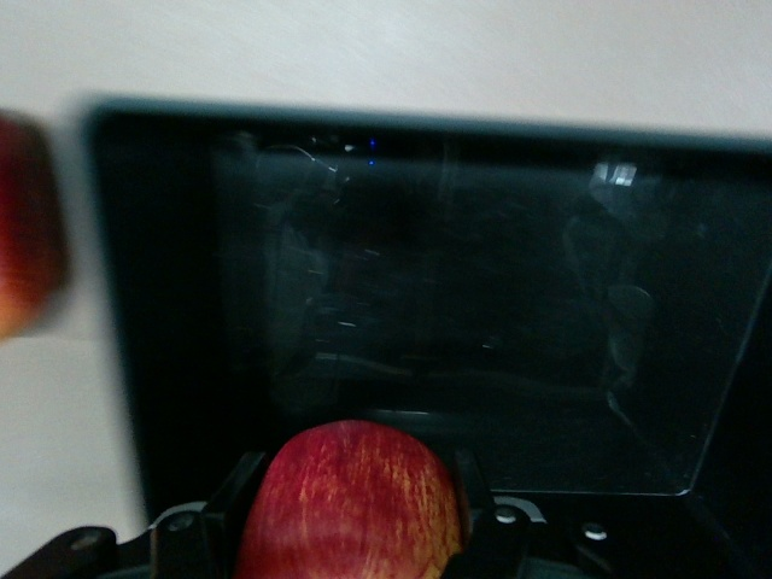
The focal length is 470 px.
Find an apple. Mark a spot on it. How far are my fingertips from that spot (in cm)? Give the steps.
Where the fingertips would meet: pixel (360, 471), depth ≈ 16.4 cm
Apple: pixel (355, 501), depth ≈ 11.6 cm
Ahead = object depth − fingertip depth = 11.6 − 16.4 = -4.8 cm
Right of the fingertips ≈ 0.2 cm
Down from the fingertips ≈ -1.1 cm
Total distance = √(ahead² + right² + down²) = √((-4.8)² + 0.2² + (-1.1)²) = 4.9 cm
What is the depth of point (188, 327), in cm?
23.0
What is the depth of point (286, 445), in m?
0.148
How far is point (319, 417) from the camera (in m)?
0.291
